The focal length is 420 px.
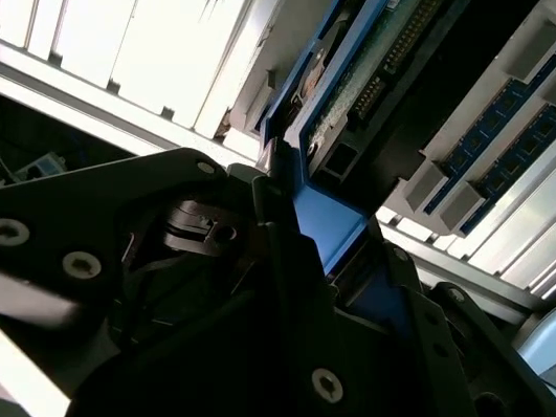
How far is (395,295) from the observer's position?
10.4 cm

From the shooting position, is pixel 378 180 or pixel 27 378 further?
pixel 378 180

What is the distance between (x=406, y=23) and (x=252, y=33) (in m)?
0.177

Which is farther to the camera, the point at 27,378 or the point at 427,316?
the point at 427,316

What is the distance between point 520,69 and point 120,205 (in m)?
0.276

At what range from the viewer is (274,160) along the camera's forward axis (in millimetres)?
143

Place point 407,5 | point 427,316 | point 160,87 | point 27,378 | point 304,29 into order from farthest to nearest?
point 160,87 → point 304,29 → point 407,5 → point 427,316 → point 27,378

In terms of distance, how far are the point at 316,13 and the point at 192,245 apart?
8.01 inches

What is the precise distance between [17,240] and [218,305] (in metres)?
0.036

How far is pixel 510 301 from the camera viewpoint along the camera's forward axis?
1.305 feet

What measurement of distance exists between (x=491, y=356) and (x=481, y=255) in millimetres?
290

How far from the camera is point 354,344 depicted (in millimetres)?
86

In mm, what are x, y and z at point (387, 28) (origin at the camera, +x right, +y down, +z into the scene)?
(33, -53, 122)

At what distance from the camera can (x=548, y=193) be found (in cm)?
33.6

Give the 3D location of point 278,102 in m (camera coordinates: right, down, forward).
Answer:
(0.000, -0.056, 0.220)

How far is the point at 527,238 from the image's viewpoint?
0.358 m

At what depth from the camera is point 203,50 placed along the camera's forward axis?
0.275 meters

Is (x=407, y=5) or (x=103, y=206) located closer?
(x=103, y=206)

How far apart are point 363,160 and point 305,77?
94 millimetres

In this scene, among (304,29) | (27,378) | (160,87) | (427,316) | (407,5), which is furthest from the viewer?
(160,87)

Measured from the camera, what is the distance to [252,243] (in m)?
0.099

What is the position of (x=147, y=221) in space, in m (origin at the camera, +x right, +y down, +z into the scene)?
(-0.030, 0.003, 0.096)

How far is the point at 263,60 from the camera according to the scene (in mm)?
270
